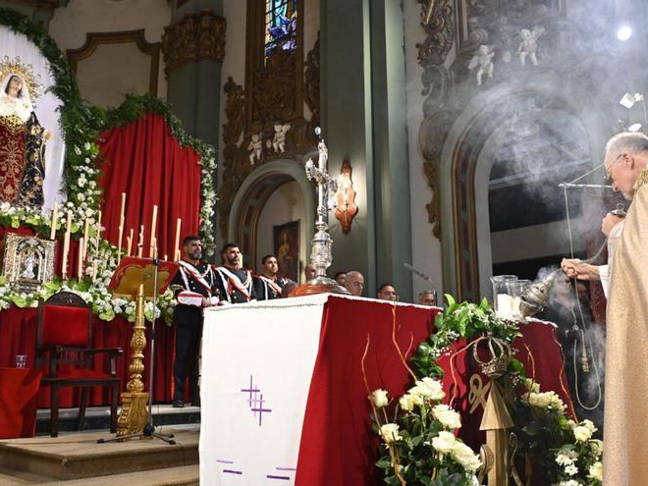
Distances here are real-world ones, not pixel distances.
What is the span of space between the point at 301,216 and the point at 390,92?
3136 millimetres

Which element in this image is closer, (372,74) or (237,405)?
(237,405)

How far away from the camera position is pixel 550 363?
10.7 ft

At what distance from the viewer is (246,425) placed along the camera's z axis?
2.63 m

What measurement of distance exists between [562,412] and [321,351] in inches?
50.9

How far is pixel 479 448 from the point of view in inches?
111

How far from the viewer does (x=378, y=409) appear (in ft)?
8.13

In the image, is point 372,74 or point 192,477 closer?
point 192,477

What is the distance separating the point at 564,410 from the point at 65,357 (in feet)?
15.1

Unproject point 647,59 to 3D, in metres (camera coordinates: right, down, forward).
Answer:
(3.35, -1.90, 6.23)

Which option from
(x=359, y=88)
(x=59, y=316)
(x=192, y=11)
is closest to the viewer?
(x=59, y=316)

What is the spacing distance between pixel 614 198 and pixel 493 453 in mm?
4342

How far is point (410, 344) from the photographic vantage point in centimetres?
271

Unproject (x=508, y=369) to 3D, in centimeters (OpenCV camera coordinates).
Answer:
(83, 57, 272)

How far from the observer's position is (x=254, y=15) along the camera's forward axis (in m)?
11.2

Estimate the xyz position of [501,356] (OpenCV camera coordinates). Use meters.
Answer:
(0.76, 0.49, 2.58)

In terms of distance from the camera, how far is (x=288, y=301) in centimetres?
255

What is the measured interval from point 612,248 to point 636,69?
4.83 metres

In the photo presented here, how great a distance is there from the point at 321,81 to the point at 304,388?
295 inches

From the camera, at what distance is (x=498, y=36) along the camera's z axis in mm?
7662

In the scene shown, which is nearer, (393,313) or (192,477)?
(393,313)

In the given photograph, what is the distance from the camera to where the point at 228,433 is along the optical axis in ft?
8.85

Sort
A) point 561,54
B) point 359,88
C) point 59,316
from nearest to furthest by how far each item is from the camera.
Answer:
1. point 59,316
2. point 561,54
3. point 359,88
